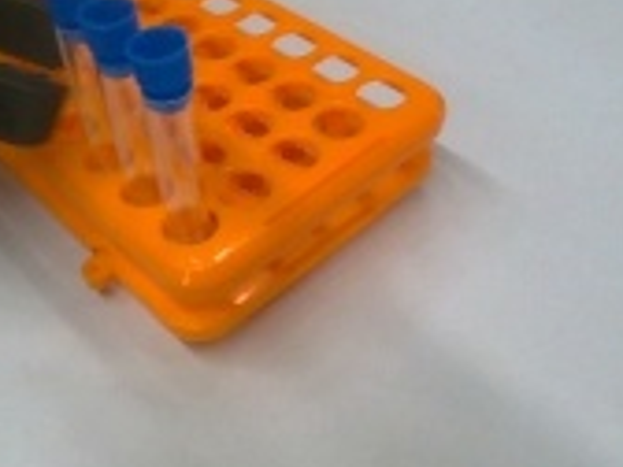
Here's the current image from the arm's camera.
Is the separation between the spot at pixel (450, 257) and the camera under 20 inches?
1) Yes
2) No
1
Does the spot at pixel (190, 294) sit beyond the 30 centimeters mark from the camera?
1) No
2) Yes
1
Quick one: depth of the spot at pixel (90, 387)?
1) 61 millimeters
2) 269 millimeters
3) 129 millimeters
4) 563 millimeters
2
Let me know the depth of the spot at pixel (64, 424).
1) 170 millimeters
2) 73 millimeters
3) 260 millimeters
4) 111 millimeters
3
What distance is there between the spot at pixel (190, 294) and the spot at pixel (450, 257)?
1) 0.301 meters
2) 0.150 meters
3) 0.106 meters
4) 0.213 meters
3
